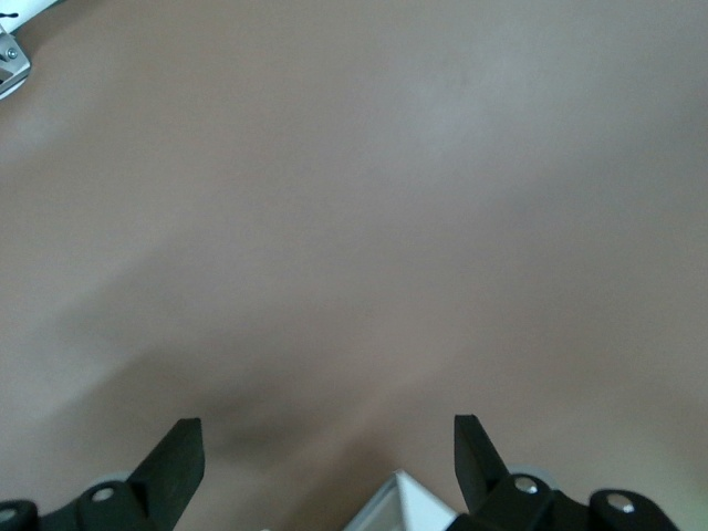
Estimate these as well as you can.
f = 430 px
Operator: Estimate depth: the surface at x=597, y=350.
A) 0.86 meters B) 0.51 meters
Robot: B
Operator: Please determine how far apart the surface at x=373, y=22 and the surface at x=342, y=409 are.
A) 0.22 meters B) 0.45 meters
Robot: B
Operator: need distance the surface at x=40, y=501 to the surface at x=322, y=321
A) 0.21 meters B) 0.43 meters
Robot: B
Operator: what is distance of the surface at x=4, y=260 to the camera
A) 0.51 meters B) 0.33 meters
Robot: A
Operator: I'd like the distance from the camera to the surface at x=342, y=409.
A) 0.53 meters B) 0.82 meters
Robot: A
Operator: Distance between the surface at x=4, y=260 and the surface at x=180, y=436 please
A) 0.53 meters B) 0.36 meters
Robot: A
